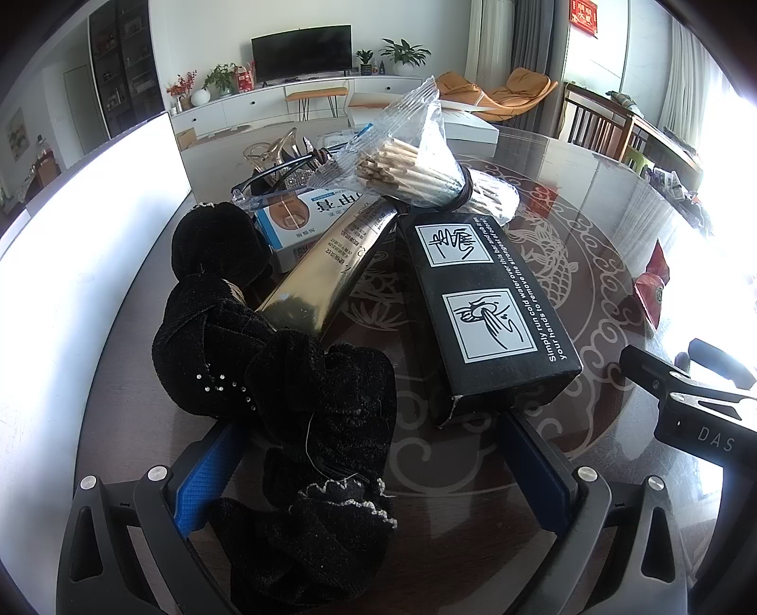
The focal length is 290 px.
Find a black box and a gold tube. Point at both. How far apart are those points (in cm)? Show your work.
Black box: pixel (492, 344), depth ≈ 10.2 cm
Gold tube: pixel (306, 302), depth ≈ 13.3 cm
Offset in the image plane ≈ 7.7 cm
Depth offset = 13.3 - 10.2 = 3.1 cm
Distance = √(offset in the image plane² + depth offset²) = √(7.7² + 3.1²) = 8.3 cm
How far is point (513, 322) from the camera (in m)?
0.108
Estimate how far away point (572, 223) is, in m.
0.221
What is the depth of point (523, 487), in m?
0.084
